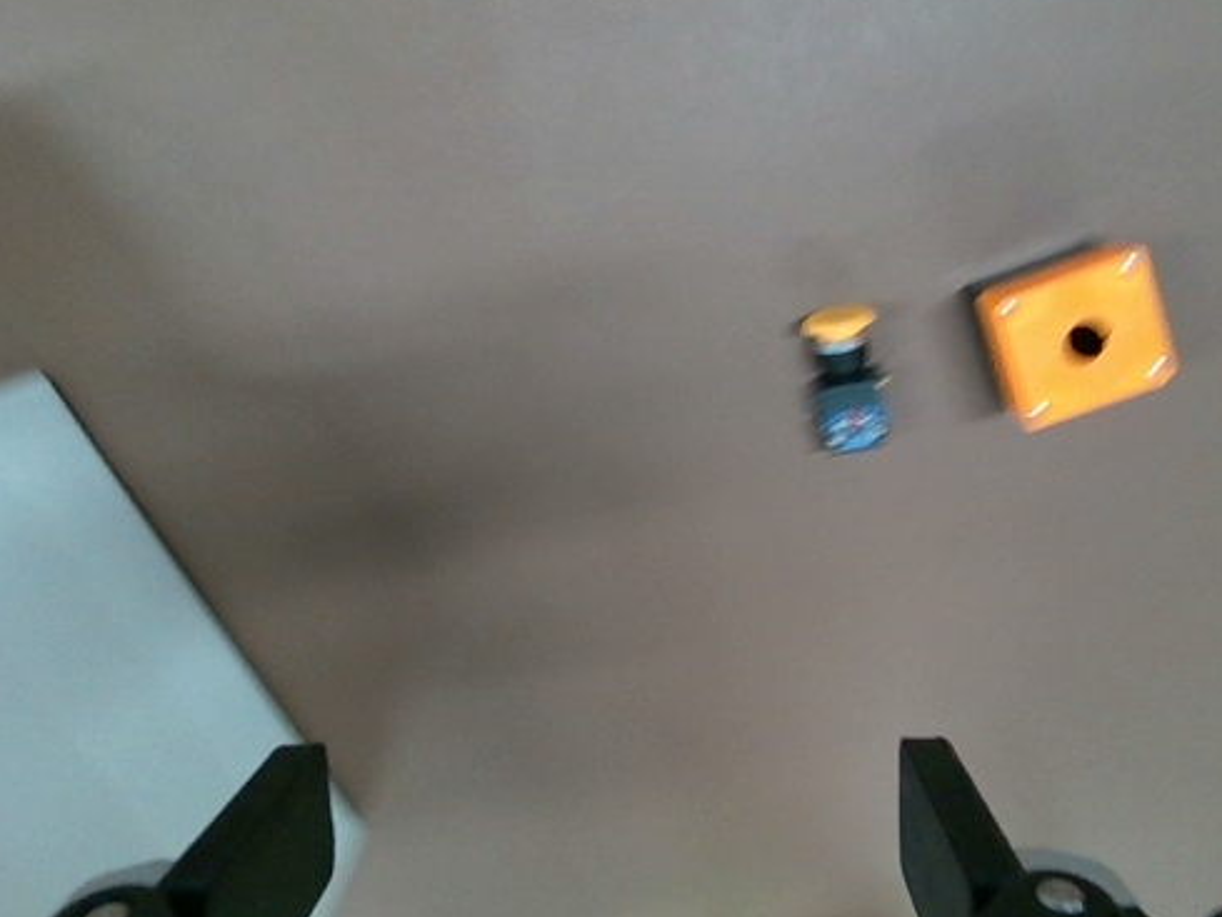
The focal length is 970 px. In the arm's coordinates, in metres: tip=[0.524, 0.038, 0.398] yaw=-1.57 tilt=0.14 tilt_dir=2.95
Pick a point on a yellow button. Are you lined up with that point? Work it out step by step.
Yellow button: pixel (1075, 328)
Spot straight below the gripper: (670, 334)
Error right in the picture ≈ 0.211 m
Error up in the picture ≈ 0.010 m
Picture right, in the arm's axes = (cos(yaw), sin(yaw)) = (cos(-1.57), sin(-1.57)) = (0.001, -1.000)
Picture up, in the arm's axes = (-sin(yaw), cos(yaw)) = (1.000, 0.001)
Move = error right × picture right + error up × picture up = 0.211 × (0.001, -1.000) + 0.010 × (1.000, 0.001) = (0.010, -0.211) m
New position = tip + move = (0.524, 0.038) + (0.010, -0.211) = (0.534, -0.173) m
Distance to move = √(0.010² + (-0.211)²) = 0.211 m
Lined up (within 0.02 m)? 0.211 ≥ 0.02, so no
